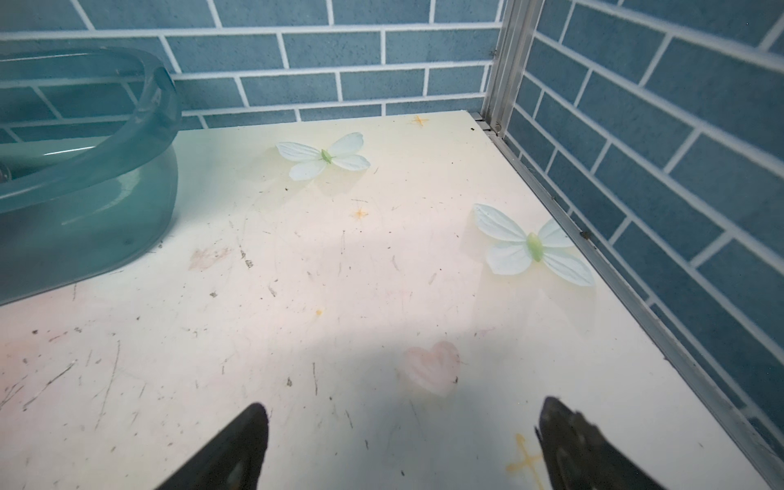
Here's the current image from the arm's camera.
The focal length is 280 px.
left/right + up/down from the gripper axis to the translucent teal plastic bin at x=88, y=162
17.8 centimeters left / 6.1 centimeters up.
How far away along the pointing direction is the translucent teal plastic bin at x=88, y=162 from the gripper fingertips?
Approximately 9.9 centimeters.
